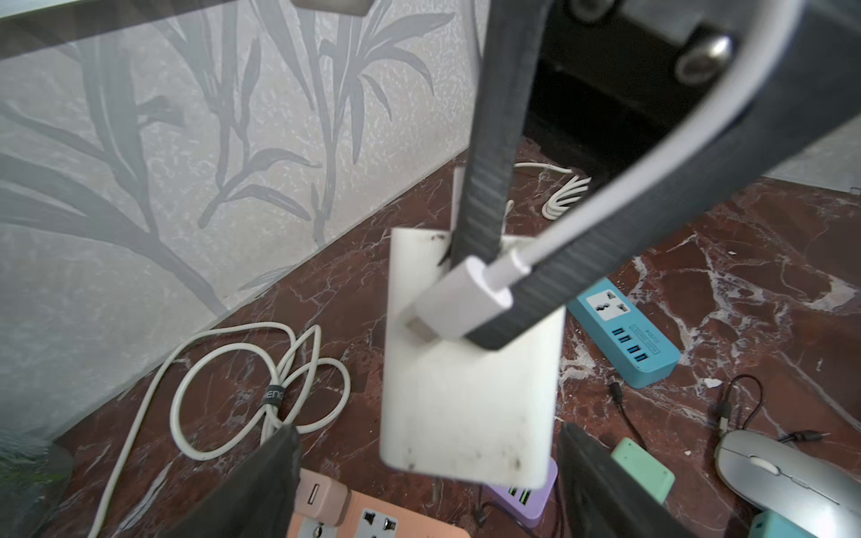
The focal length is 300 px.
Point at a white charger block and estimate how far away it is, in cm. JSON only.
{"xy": [466, 396], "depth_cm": 7.5}
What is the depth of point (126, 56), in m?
0.353
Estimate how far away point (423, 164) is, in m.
0.720
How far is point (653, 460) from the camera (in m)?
0.247
